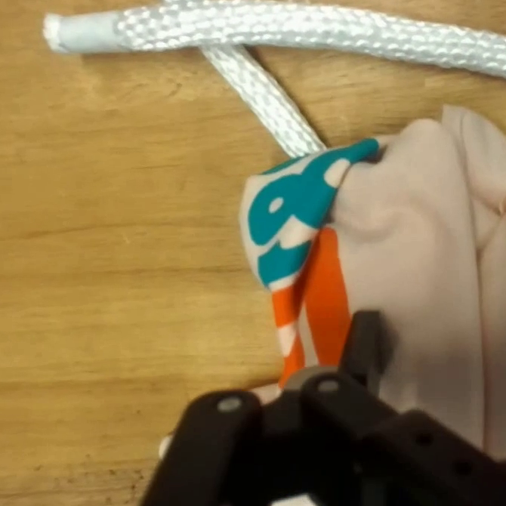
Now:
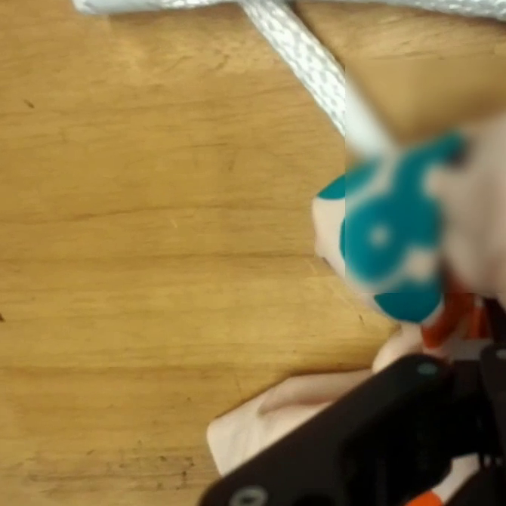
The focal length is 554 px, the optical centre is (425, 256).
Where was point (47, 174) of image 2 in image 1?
[3, 193]
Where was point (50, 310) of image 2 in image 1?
[2, 325]
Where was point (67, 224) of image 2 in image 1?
[21, 241]
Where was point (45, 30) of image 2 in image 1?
[6, 58]
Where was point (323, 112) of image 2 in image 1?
[268, 133]
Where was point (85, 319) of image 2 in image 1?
[37, 334]
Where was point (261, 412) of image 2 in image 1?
hidden
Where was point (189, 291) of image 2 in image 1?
[141, 305]
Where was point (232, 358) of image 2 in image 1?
[182, 370]
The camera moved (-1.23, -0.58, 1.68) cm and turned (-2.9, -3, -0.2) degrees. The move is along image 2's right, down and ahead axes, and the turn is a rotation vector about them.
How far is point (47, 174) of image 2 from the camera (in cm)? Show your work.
Same point in image 1: (3, 193)
Lens distortion: small
Without the rotation = (3, 193) rotated by (2.9, 3, 0.2) degrees = (45, 166)
Disparity in y = 166 − 174 = -8 px, too small to triangulate
Estimated depth ≈ 21.2 cm
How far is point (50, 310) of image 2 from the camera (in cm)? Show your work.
Same point in image 1: (2, 325)
Lens distortion: small
Without the rotation = (2, 325) rotated by (2.9, 3, 0.2) degrees = (48, 293)
Disparity in y = 293 − 310 = -17 px
Pixels from centre = 293 − 256 = 37 px
Depth = (focal length × move down − pixels from centre × move ahead) / disparity = (554 × (-0.58) − 37 × 1.68) / (-17) = (-321.32 − 62.16) / (-17) = -383.48 / (-17) = 22.6 cm
